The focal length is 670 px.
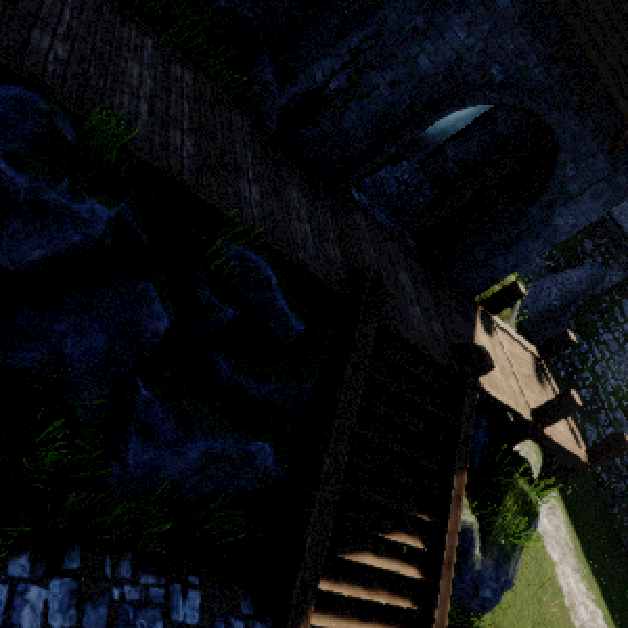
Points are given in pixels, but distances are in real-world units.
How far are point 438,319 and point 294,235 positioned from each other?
420cm

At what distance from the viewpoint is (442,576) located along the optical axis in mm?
10774

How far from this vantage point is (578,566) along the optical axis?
23.9 metres

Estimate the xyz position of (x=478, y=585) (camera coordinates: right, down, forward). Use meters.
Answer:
(2.95, 4.56, 12.38)

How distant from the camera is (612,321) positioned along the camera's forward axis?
118 feet

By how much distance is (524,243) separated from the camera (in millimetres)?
13471

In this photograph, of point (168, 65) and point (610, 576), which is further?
point (610, 576)

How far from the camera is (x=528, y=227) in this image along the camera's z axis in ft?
43.2

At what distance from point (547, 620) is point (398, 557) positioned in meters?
11.5

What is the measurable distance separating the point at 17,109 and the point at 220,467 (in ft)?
14.4

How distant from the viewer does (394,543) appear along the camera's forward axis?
10466 mm

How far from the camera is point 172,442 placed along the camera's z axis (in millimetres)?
7331

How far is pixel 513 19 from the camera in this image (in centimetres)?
947

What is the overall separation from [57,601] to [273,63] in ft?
29.4

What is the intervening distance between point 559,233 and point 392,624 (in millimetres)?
7792

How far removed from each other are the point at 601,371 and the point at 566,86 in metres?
28.1

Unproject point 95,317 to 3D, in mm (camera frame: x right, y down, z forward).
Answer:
(-2039, -47, 6858)

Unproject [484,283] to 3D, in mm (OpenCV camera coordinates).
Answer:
(3748, -718, 14271)

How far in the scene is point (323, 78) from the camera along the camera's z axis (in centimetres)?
1029
